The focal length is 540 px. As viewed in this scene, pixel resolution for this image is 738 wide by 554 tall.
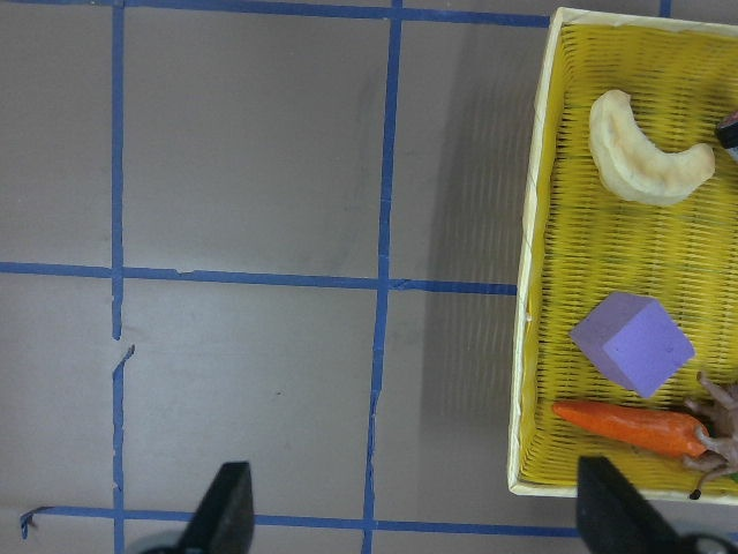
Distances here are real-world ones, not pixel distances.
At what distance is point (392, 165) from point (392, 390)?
0.689ft

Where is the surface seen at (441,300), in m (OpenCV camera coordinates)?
(0.066, 0.020, 0.498)

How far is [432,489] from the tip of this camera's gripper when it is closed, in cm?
39.4

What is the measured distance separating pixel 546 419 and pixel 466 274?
0.153 m

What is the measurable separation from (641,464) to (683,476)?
3.3cm

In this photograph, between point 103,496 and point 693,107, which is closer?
point 693,107

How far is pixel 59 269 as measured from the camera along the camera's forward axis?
1.617 feet

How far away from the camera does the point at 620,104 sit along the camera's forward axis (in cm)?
44.0

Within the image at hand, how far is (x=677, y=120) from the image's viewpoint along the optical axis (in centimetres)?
47.2

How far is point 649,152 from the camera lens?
44.1cm

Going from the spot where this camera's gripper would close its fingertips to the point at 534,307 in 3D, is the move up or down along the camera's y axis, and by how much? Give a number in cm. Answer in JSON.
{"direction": "up", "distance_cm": 3.4}

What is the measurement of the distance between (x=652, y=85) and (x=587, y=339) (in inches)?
9.05

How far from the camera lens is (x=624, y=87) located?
468 millimetres

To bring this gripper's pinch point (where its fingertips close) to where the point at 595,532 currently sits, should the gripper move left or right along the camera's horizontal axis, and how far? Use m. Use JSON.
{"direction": "right", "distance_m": 0.044}

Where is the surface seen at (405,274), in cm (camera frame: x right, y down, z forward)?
(3.2, -0.4, 49.5)

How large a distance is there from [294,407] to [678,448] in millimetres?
347

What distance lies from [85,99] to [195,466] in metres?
0.354

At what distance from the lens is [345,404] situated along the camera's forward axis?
0.511m

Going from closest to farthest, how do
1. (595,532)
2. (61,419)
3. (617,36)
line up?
1. (595,532)
2. (617,36)
3. (61,419)

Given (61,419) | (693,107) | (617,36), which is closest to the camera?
(617,36)

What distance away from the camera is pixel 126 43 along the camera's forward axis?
46.7cm

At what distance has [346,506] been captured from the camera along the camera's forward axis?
1.719 ft

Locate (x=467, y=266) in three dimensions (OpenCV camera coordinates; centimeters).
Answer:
(9.0, -1.2, 49.4)

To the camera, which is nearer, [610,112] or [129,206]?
[610,112]

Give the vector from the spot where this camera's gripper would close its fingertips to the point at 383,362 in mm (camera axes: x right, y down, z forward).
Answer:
(0, 22, 345)

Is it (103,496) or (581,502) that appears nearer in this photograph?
(581,502)

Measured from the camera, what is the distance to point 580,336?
1.532 feet
